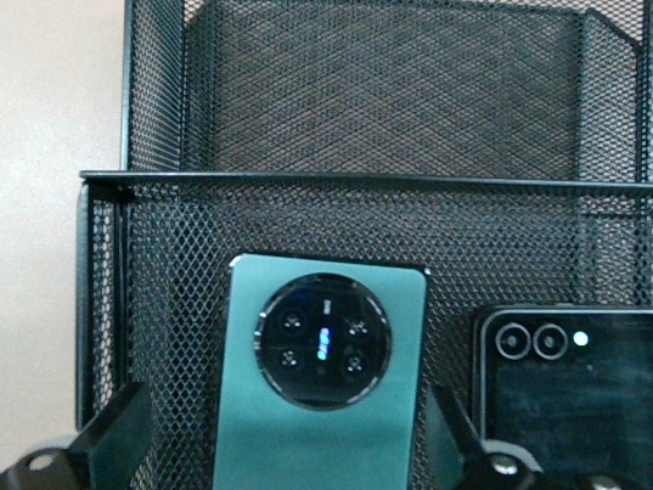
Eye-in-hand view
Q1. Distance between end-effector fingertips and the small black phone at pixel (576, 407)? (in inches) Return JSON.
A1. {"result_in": 3.9}

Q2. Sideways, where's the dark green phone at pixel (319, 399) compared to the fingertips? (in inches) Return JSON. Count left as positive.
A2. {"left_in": -0.4}

